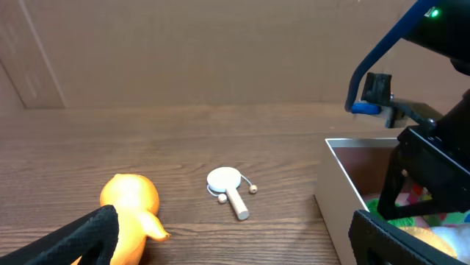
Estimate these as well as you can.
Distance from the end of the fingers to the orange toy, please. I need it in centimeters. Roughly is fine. 21 cm
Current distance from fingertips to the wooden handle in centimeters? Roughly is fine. 22 cm
